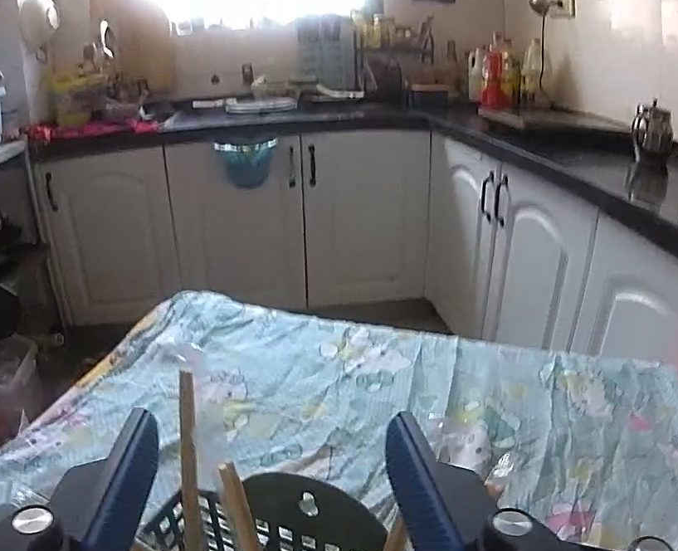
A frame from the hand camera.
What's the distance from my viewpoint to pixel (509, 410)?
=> ~52.1 centimetres
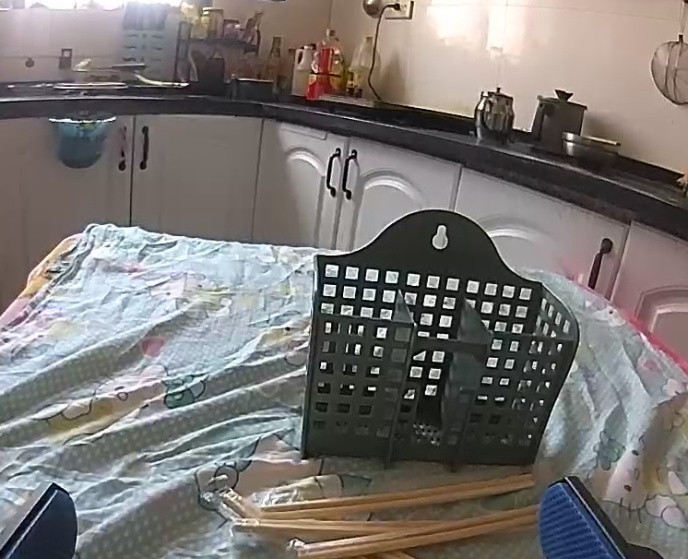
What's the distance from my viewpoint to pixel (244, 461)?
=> ~34.0 centimetres
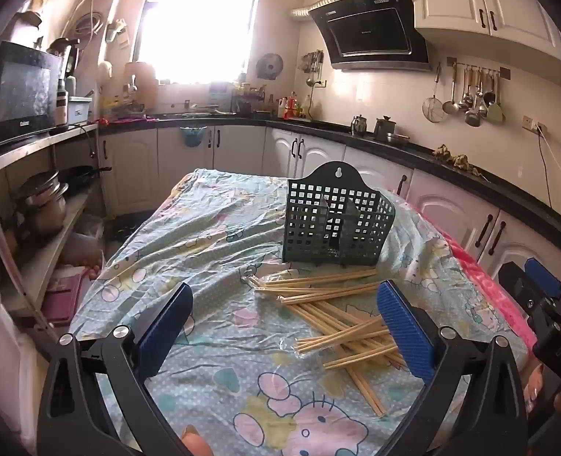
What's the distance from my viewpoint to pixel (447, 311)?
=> ~27.9 centimetres
